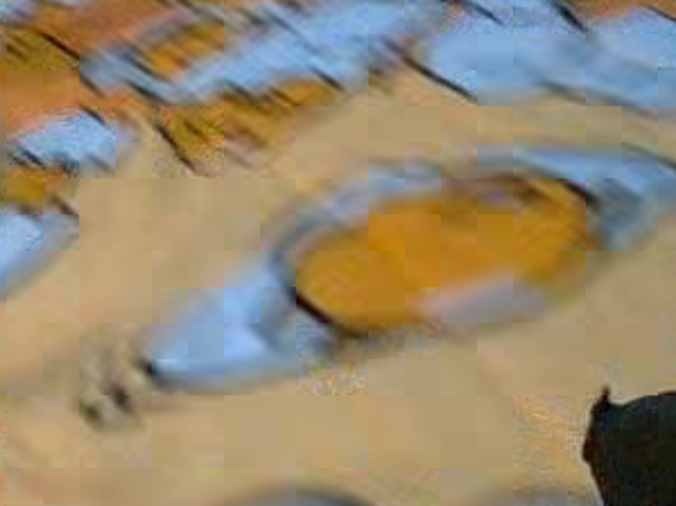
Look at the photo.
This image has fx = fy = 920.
(1) Estimate the distance from the camera to point (243, 382). In inches, please.
Solution: 14.3 in.
(2) What depth would a depth sensor at the camera report for point (638, 364), in inches?
Solution: 13.6 in.
(3) how far is it point (457, 68) to point (243, 382)
In inches, please.
Solution: 11.8 in.
(4) Between point (136, 360) and point (28, 213), what's the distance, in inches?
Solution: 7.3 in.
(5) Measure how far point (100, 147) and point (638, 364) are from each other. In inches, please.
Solution: 14.5 in.
